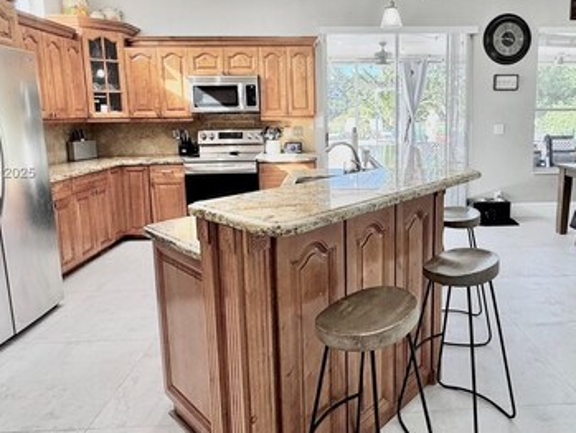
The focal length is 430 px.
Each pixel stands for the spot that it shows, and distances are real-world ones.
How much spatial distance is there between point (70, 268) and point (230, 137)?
1.99 metres

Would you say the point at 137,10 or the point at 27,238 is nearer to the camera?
the point at 27,238

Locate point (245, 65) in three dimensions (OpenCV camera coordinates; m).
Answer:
(-0.43, -1.67, 4.64)

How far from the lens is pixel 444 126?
16.6 feet

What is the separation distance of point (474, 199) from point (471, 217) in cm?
278

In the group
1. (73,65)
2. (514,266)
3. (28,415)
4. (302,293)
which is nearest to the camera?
(302,293)

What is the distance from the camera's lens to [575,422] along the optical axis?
1.78 metres

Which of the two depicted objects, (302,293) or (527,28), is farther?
(527,28)

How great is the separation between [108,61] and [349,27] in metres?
2.60

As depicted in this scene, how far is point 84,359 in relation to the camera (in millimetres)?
2669

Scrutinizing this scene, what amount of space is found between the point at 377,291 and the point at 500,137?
14.1 ft

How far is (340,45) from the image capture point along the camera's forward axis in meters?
4.97

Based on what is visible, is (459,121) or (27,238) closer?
(27,238)

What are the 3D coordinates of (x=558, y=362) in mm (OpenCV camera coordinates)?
(1460, 778, 2182)

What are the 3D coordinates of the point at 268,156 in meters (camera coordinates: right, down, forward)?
(-0.17, -0.67, 4.65)

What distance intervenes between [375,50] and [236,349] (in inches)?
177

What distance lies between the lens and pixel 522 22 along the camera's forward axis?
448cm

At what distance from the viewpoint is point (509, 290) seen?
306cm

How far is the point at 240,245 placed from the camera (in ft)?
4.04

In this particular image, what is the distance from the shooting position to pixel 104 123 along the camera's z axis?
5.09 meters

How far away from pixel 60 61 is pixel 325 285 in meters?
3.89

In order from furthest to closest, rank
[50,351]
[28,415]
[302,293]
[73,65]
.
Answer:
1. [73,65]
2. [50,351]
3. [28,415]
4. [302,293]

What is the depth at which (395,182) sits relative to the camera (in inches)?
65.2
